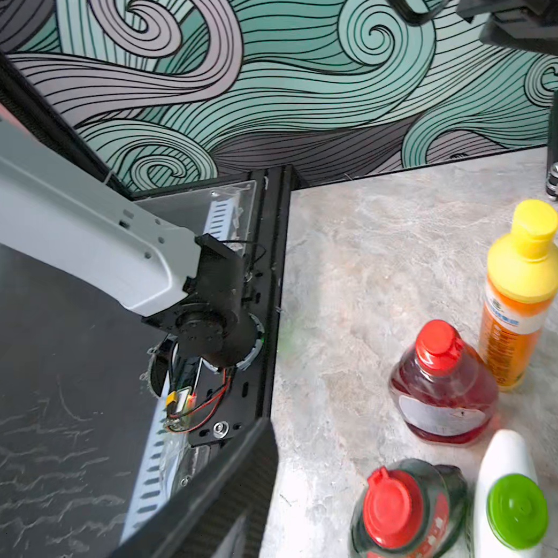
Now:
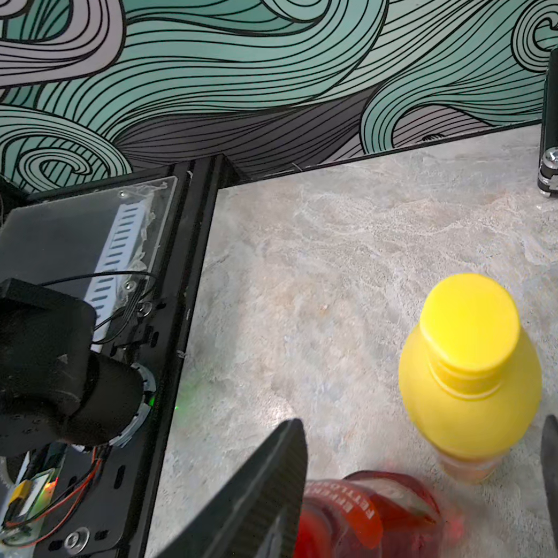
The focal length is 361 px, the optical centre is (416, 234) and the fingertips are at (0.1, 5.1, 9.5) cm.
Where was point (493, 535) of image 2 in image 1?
[522, 425]
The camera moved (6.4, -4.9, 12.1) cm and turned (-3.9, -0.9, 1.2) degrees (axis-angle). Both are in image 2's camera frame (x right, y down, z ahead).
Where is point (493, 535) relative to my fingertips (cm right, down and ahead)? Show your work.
In image 1: (522, 425)
Lens distortion: small
With the camera's turn undone = (522, 425) rotated by (3.9, 0.9, -1.2) degrees = (528, 393)
Disparity in y = 393 − 535 = -142 px
Pixels from centre = 393 − 234 = 159 px
Depth = (focal length × move down − pixels from centre × move ahead) / disparity = (361 × (-4.9) − 159 × 12.1) / (-142) = (-1768.9 − 1923.9) / (-142) = -3692.8 / (-142) = 26.0 cm
Right of the camera ≈ 5.5 cm
Down from the camera ≈ 20.3 cm
Offset = (right, down, depth) − fingertips = (5.5, 20.3, 26.0) − (0.1, 5.1, 9.5) = (5.4, 15.2, 16.5) cm
Between the fingers? no
